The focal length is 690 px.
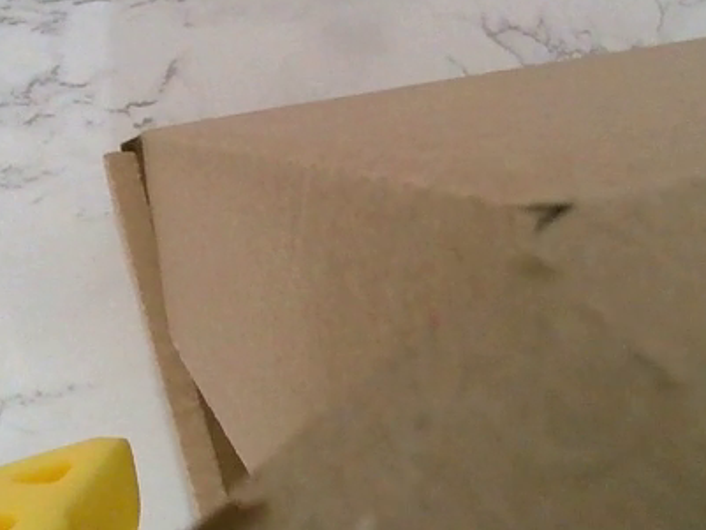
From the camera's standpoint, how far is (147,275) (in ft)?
0.682

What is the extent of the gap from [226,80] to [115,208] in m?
0.062

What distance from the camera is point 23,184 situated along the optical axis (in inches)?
8.34

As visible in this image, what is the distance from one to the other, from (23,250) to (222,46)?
10.0 cm

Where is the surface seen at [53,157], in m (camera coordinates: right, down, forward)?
(-0.097, -0.035, 0.217)

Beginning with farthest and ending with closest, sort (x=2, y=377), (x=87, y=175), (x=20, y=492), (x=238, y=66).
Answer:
(x=238, y=66) > (x=87, y=175) > (x=2, y=377) > (x=20, y=492)

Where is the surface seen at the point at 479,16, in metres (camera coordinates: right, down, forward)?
(0.051, -0.101, 0.285)

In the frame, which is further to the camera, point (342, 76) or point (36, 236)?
point (342, 76)

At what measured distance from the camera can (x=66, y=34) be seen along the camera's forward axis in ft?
0.744

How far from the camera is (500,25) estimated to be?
0.287 meters

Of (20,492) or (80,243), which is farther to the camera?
(80,243)

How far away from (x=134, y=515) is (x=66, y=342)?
0.420ft

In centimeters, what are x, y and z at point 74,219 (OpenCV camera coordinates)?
(-8.9, -1.5, 21.5)

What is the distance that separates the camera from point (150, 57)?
0.235 m

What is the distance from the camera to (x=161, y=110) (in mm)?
232

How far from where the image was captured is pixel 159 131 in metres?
0.203

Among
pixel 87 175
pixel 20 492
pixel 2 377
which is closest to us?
pixel 20 492

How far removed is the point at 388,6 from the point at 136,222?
134 millimetres

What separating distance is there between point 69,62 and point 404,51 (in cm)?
12.4

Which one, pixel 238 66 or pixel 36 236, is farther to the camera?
pixel 238 66

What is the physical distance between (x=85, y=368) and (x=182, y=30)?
4.81 inches

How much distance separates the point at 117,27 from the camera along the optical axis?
0.233m

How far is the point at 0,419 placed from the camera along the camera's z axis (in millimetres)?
195
